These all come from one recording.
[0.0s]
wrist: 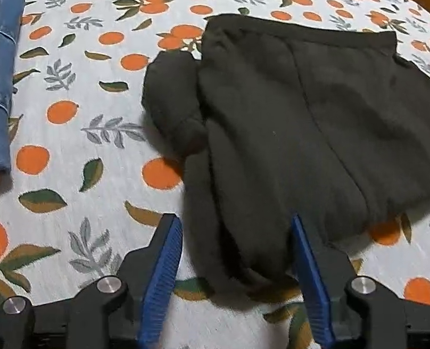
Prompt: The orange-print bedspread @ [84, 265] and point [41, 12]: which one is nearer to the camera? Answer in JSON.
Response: {"answer": "orange-print bedspread @ [84, 265]"}

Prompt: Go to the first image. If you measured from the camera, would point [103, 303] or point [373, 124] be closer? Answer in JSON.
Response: {"answer": "point [103, 303]"}

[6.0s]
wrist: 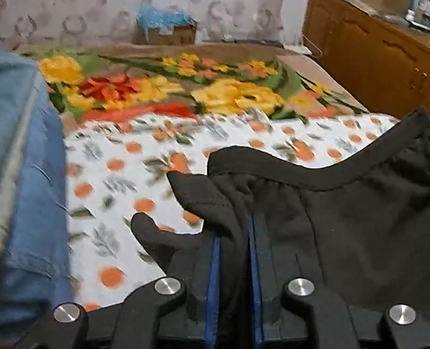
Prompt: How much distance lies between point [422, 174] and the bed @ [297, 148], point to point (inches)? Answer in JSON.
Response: {"answer_in": 9.4}

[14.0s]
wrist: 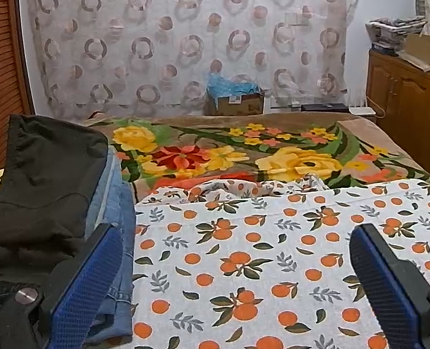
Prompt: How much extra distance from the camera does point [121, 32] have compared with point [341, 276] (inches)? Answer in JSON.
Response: {"answer_in": 60.2}

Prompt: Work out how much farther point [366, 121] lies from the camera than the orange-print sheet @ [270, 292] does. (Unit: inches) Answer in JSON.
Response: {"answer_in": 45.9}

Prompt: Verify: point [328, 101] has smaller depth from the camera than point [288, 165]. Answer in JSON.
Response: {"answer": false}

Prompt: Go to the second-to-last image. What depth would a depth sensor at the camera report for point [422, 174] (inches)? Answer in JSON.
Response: {"answer_in": 7.1}

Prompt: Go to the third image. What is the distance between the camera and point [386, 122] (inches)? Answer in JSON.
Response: {"answer_in": 78.0}

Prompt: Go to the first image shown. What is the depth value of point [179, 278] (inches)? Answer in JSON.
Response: {"answer_in": 5.4}

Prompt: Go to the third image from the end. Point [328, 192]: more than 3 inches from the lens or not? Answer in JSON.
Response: {"answer": true}

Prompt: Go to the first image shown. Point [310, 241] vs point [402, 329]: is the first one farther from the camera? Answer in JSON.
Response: {"answer": true}

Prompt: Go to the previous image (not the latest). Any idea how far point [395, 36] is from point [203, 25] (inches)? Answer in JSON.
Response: {"answer_in": 45.8}

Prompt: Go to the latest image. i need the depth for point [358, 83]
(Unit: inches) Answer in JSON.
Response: {"answer_in": 84.8}

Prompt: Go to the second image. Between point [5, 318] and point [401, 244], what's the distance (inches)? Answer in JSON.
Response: {"answer_in": 9.9}

